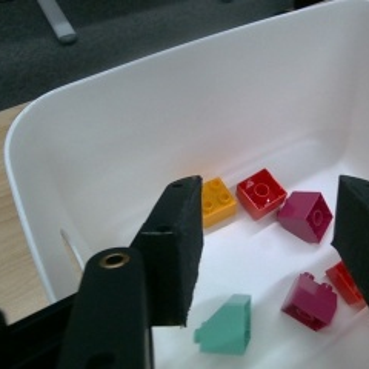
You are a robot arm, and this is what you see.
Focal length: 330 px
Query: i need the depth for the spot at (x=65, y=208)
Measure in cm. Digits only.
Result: 21.1
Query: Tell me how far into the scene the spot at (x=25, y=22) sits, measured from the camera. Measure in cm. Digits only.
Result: 146.7
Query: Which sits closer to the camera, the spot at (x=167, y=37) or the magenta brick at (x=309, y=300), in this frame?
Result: magenta brick at (x=309, y=300)
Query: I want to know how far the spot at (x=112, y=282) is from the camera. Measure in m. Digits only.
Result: 0.067
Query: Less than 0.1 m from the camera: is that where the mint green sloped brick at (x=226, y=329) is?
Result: Nope.
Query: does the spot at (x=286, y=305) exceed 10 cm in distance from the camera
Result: Yep.
